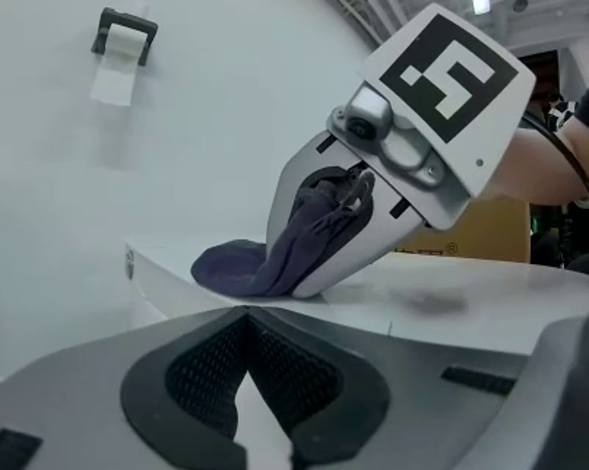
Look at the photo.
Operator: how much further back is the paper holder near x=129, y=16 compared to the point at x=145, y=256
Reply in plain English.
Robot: The paper holder near x=129, y=16 is 60 mm farther back.
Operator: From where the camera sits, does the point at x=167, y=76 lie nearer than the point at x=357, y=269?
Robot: No.
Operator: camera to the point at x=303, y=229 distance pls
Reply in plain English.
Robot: Roughly 136 mm from the viewpoint.
